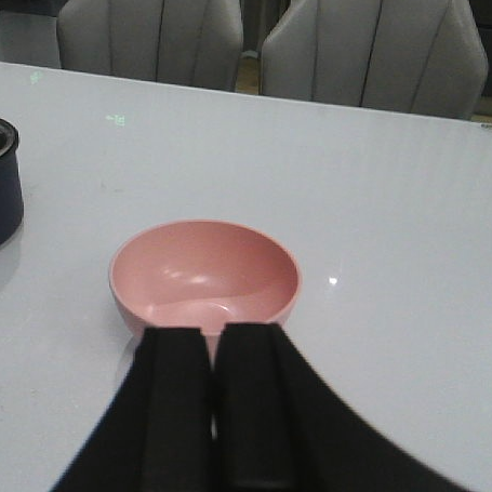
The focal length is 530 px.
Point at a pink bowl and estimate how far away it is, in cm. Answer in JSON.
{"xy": [204, 270], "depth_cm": 44.3}
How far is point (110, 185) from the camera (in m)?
0.607
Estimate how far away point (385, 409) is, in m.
0.354
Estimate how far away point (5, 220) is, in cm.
48.0
